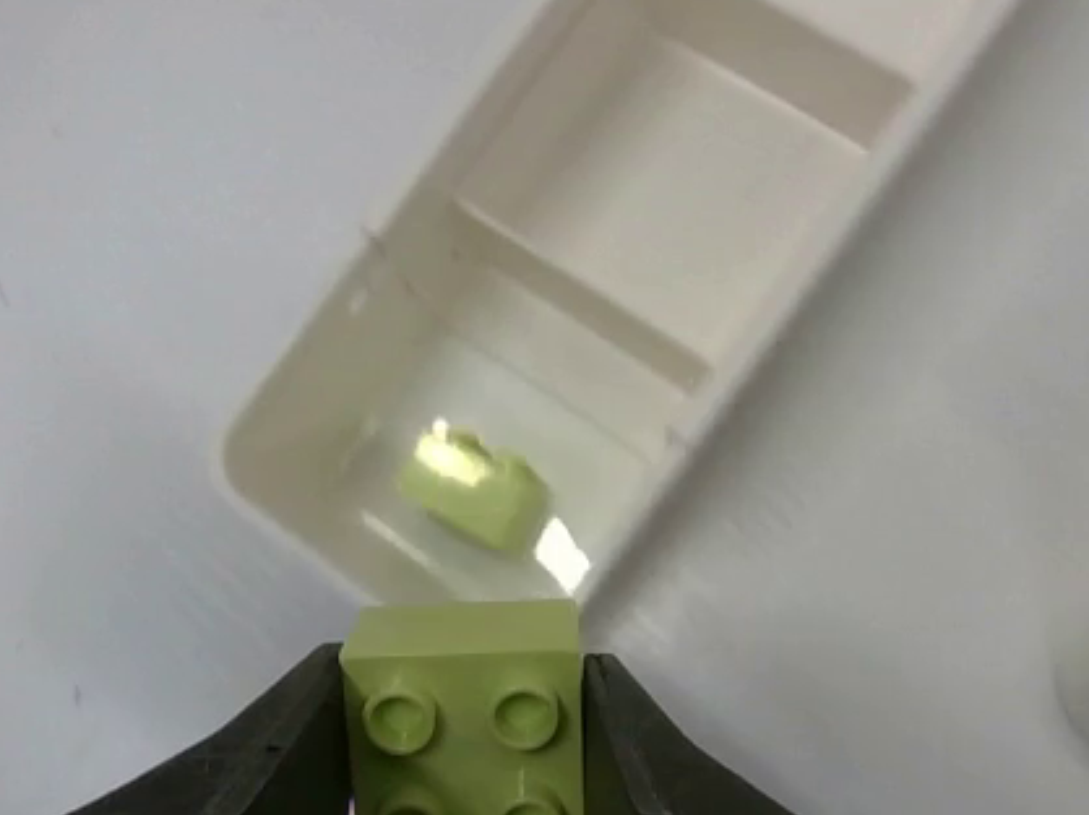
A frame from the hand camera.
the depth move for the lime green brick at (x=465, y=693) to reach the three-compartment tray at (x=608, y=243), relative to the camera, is farther
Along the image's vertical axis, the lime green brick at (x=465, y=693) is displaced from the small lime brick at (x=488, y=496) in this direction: down.
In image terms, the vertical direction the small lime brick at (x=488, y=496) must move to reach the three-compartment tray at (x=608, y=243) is up.
